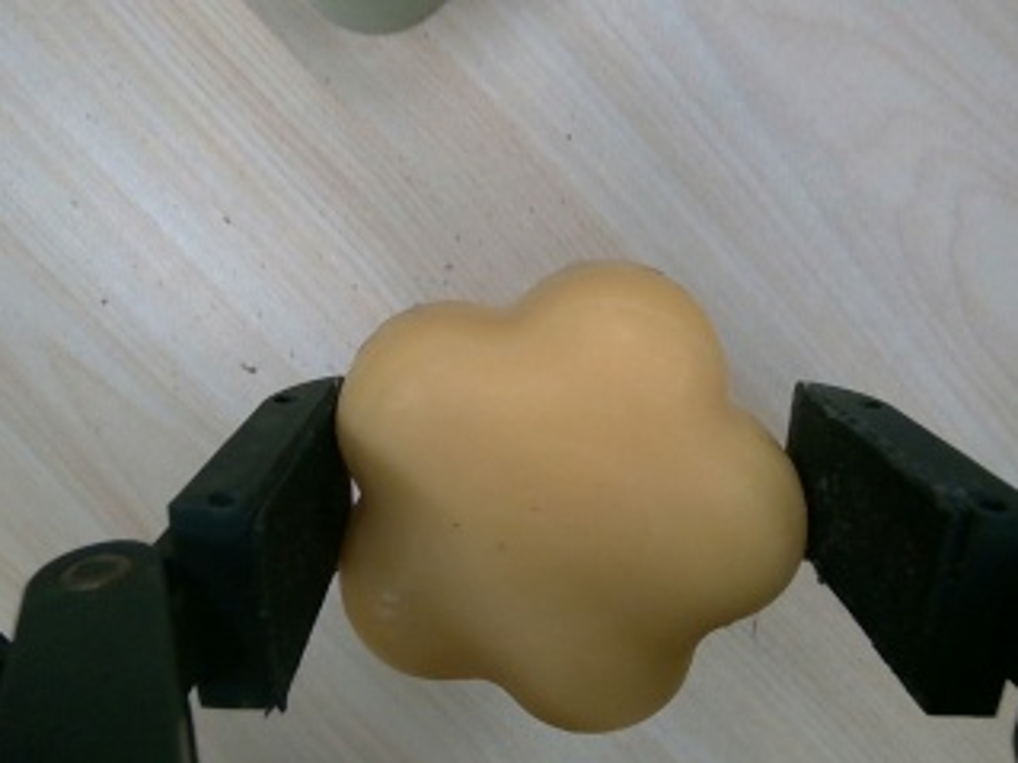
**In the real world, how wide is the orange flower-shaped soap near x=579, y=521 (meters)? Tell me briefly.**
Maybe 0.05 meters.

